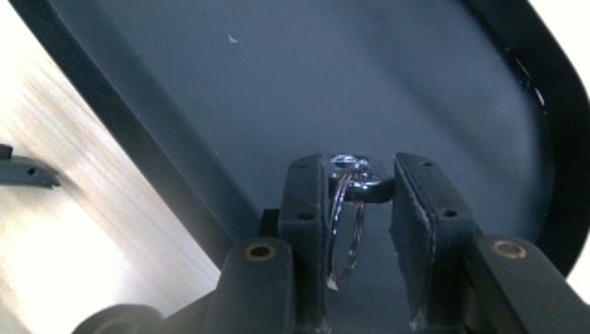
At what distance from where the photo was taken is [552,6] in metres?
0.171

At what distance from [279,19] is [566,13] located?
0.425ft

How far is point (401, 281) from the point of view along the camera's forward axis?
0.179m

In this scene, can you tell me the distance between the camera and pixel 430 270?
0.076m

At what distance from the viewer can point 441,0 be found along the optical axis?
0.565 ft

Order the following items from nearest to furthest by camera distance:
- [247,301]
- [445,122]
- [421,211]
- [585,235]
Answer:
[247,301]
[421,211]
[585,235]
[445,122]

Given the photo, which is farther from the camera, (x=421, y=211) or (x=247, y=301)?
(x=421, y=211)

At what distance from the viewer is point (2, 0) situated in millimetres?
191

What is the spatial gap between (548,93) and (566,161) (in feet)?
0.098

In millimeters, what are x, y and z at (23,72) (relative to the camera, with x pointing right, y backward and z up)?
(-124, -192, 43)

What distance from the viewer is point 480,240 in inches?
2.79

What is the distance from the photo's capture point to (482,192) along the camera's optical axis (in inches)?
6.85

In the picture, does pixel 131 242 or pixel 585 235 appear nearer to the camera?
pixel 585 235

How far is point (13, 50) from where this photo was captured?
192 mm

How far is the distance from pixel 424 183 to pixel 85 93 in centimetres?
13.8

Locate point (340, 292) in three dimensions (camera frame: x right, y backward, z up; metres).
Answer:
(0.021, -0.182, -0.057)

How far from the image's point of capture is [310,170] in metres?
0.098

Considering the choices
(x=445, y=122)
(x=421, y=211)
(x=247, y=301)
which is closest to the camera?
(x=247, y=301)

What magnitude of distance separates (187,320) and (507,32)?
0.168m

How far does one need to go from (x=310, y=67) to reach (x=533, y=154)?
0.350 ft

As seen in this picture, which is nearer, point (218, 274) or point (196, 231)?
point (196, 231)

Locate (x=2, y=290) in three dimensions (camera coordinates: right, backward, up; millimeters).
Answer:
(-135, -196, -57)

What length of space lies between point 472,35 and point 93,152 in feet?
0.588
